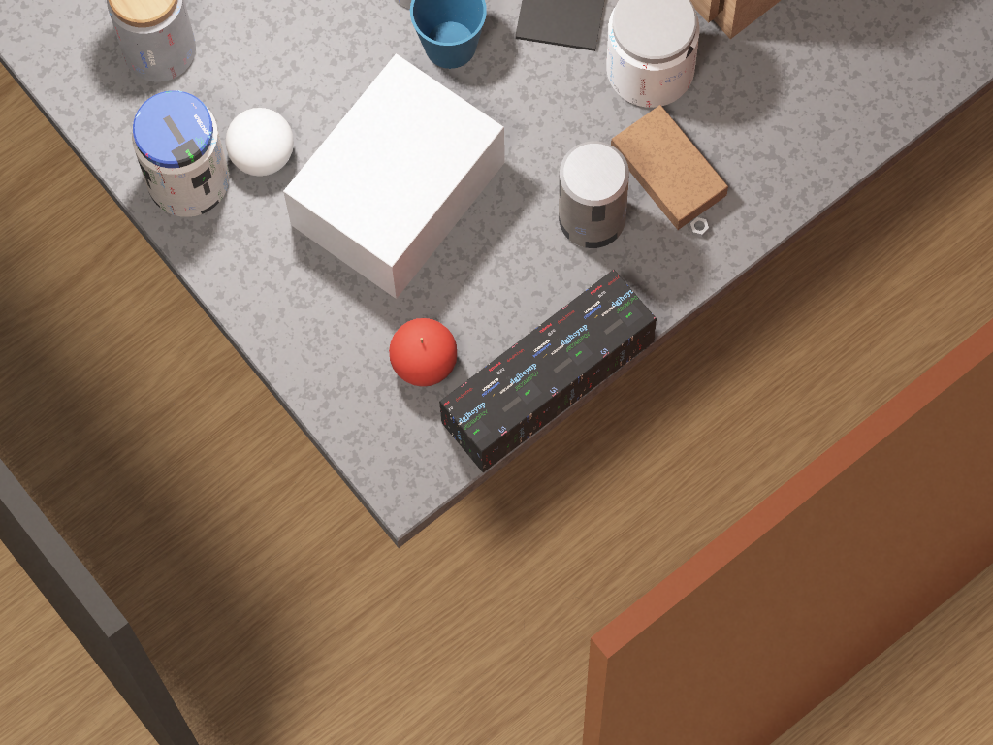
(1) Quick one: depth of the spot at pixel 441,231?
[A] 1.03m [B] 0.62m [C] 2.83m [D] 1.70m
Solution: C
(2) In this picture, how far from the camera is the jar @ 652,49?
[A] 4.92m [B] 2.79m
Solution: B
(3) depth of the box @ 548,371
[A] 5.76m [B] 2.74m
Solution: B
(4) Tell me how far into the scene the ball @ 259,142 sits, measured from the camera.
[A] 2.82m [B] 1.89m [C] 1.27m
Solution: A
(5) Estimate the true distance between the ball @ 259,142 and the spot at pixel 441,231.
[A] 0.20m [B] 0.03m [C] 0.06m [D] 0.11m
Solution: A
